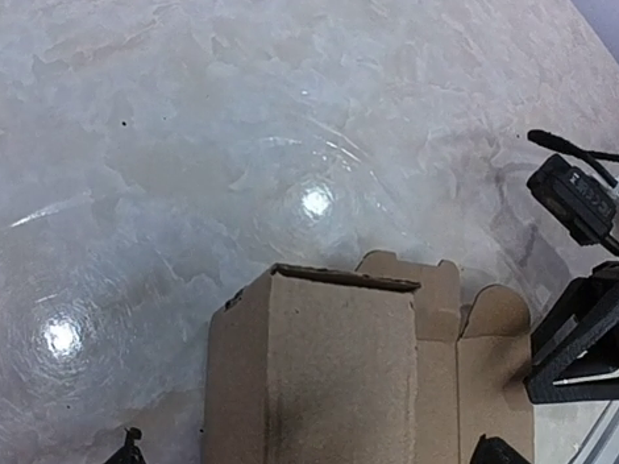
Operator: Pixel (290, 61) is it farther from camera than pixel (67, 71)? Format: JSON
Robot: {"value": true}
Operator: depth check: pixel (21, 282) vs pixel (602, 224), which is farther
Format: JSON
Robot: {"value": "pixel (602, 224)"}
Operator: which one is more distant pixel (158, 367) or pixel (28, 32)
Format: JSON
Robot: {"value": "pixel (28, 32)"}
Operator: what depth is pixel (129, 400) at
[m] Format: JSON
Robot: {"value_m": 0.186}
